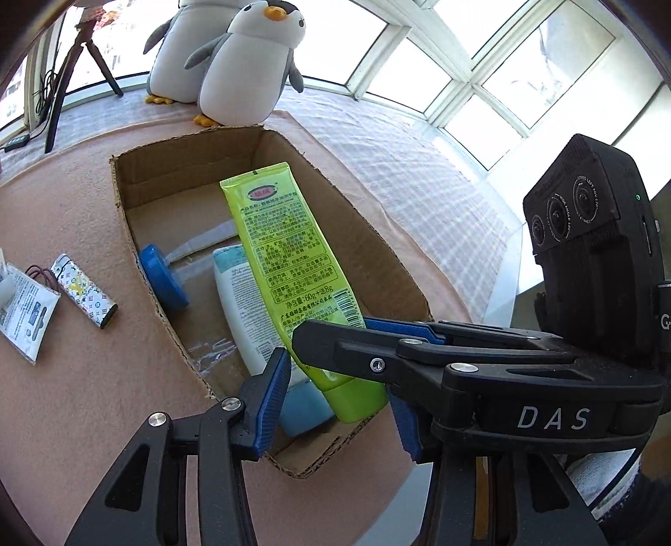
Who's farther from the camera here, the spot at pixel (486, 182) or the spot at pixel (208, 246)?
The spot at pixel (486, 182).

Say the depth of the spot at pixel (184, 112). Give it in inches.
11.2 inches.

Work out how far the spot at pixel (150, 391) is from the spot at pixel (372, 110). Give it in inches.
36.4 inches.

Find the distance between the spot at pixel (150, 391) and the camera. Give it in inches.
5.1 inches.

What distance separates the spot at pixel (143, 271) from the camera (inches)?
4.4 inches.

